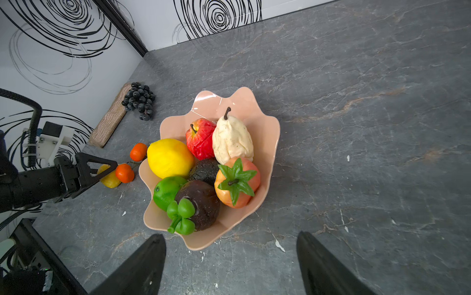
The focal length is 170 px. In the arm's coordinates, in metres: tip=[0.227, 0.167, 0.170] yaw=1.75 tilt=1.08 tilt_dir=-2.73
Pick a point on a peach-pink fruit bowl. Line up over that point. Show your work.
Peach-pink fruit bowl: at (208, 99)
Going straight down, the gripper lands at: (277, 250)
Offset right in the image ≈ -0.085 m
Offset up in the image ≈ 0.243 m
Image right, in the arm's axes = (cos(yaw), sin(yaw)) = (cos(1.75), sin(1.75)) = (-0.178, 0.984)
Image up, in the arm's axes = (-sin(yaw), cos(yaw)) = (-0.984, -0.178)
Move = offset right × image right + offset up × image up = -0.085 × (-0.178, 0.984) + 0.243 × (-0.984, -0.178) = (-0.224, -0.127) m
Goal = tip + move = (0.227, 0.167) + (-0.224, -0.127) = (0.003, 0.040) m
Distance to move = √((-0.224)² + (-0.127)²) = 0.257 m
Already lined up (within 0.02 m)? 0.257 ≥ 0.02, so no
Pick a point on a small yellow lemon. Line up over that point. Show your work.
Small yellow lemon: at (109, 178)
Going straight down, the gripper lands at: (277, 250)
Offset right in the image ≈ -0.355 m
Offset up in the image ≈ 0.142 m
Image right, in the arm's axes = (cos(yaw), sin(yaw)) = (cos(1.75), sin(1.75)) = (-0.178, 0.984)
Image up, in the arm's axes = (-sin(yaw), cos(yaw)) = (-0.984, -0.178)
Move = offset right × image right + offset up × image up = -0.355 × (-0.178, 0.984) + 0.142 × (-0.984, -0.178) = (-0.077, -0.375) m
Goal = tip + move = (0.227, 0.167) + (-0.077, -0.375) = (0.150, -0.208) m
Distance to move = √((-0.077)² + (-0.375)²) = 0.383 m
Already lined up (within 0.02 m)? 0.383 ≥ 0.02, so no
